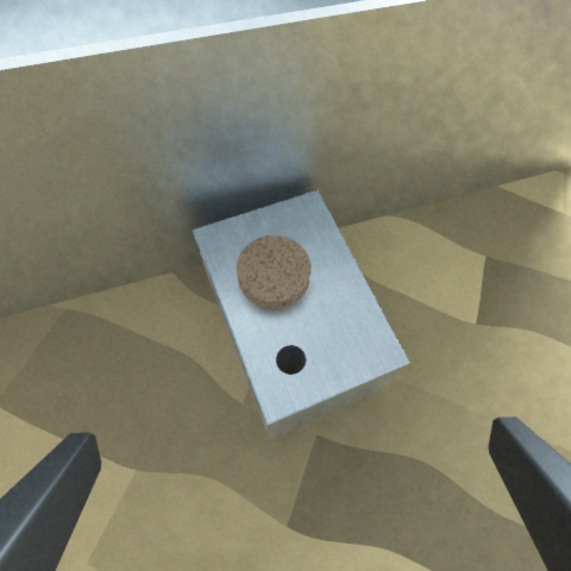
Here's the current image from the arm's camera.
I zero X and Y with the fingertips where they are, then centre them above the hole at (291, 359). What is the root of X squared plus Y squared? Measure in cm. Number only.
3
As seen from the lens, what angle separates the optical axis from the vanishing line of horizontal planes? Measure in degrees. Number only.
65
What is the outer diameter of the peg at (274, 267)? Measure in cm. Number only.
3
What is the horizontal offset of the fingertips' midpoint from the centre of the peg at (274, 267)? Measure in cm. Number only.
6
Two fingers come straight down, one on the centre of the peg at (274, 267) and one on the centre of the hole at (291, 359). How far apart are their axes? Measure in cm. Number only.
3
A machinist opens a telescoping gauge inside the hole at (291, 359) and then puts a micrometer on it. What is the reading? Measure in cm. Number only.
1
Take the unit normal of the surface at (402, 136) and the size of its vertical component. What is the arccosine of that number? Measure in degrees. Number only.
90
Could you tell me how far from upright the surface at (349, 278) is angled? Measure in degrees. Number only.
90
